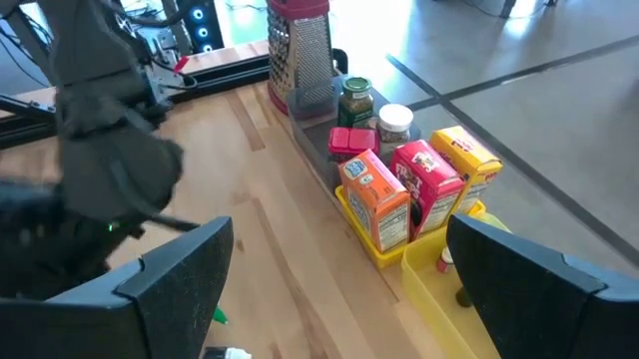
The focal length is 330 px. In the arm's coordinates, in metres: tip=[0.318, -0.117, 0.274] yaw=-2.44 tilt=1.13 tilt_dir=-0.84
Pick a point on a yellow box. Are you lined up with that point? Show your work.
Yellow box: at (475, 164)
Where the gripper would land if it went straight down: below the picture
Error right in the picture: about 0.145 m
Error up in the picture: about 0.182 m
Picture right, in the arm's axes = (cos(yaw), sin(yaw)) = (cos(-2.44), sin(-2.44)) = (-0.764, -0.645)
Picture up, in the arm's axes = (-sin(yaw), cos(yaw)) = (0.645, -0.764)
Move = error right * picture right + error up * picture up = 0.145 * (-0.764, -0.645) + 0.182 * (0.645, -0.764) = (0.007, -0.233) m
New position = tip + move = (0.318, -0.117) + (0.007, -0.233) = (0.325, -0.350) m
Length of the move = sqrt(0.007^2 + (-0.233)^2) = 0.233 m
Lined up (within 0.02 m)? 0.233 >= 0.02, so no
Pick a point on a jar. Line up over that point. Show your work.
Jar: at (355, 99)
Where the gripper would land if it went straight down: below the picture
Error right in the picture: about 0.034 m
Error up in the picture: about 0.351 m
Picture right, in the arm's axes = (cos(yaw), sin(yaw)) = (cos(-2.44), sin(-2.44)) = (-0.764, -0.645)
Picture up, in the arm's axes = (-sin(yaw), cos(yaw)) = (0.645, -0.764)
Move = error right * picture right + error up * picture up = 0.034 * (-0.764, -0.645) + 0.351 * (0.645, -0.764) = (0.200, -0.290) m
New position = tip + move = (0.318, -0.117) + (0.200, -0.290) = (0.518, -0.407) m
Length of the move = sqrt(0.200^2 + (-0.290)^2) = 0.352 m
Already lined up (within 0.02 m)? 0.352 >= 0.02, so no
